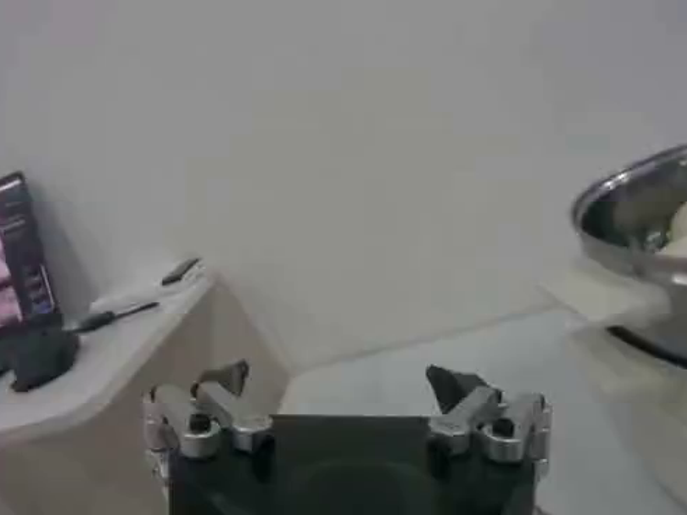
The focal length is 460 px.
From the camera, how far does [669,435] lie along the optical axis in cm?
34.9

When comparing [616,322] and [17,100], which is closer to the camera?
[616,322]

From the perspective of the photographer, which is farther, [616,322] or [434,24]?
[434,24]

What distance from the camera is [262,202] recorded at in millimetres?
678

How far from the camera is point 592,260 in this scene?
35.9 centimetres

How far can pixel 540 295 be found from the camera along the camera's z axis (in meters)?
0.686

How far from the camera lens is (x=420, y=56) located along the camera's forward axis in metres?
0.604

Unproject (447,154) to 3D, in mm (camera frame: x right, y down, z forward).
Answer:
(140, -140, 639)

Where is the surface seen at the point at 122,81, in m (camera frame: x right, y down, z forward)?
(-0.318, -0.252, 0.641)

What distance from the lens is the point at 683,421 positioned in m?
0.331

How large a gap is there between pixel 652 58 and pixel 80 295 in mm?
885

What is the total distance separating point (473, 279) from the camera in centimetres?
68.8

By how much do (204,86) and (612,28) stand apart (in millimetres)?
520

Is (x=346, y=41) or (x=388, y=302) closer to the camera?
(x=346, y=41)

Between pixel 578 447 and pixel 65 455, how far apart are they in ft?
2.813

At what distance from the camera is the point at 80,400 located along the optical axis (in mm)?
411

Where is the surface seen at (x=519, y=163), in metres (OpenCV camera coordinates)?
(0.237, -0.127, 0.636)

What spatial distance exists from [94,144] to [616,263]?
26.85 inches

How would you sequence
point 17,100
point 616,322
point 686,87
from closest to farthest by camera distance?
point 616,322, point 686,87, point 17,100

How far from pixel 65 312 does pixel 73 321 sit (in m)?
0.094

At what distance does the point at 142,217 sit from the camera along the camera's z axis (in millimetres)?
699

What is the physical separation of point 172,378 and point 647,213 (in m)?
0.710

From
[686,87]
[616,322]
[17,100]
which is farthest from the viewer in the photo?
[17,100]
